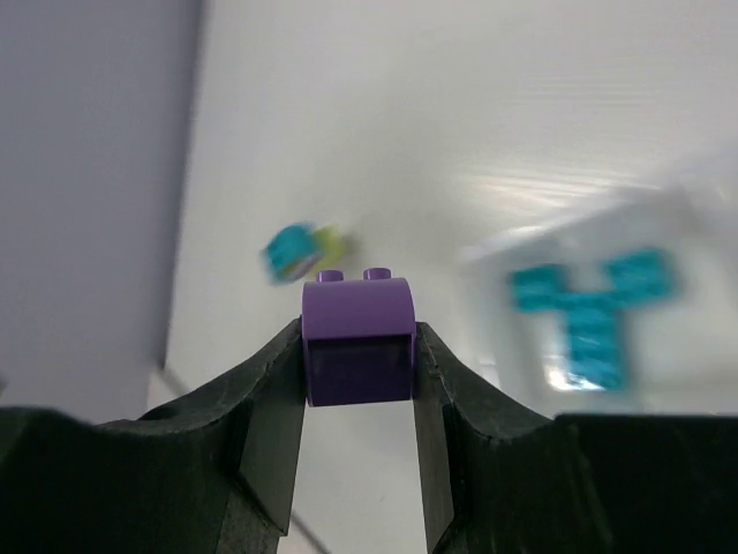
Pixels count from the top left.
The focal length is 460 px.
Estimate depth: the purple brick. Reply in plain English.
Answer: In camera coordinates, the purple brick has a depth of 12.8 centimeters.
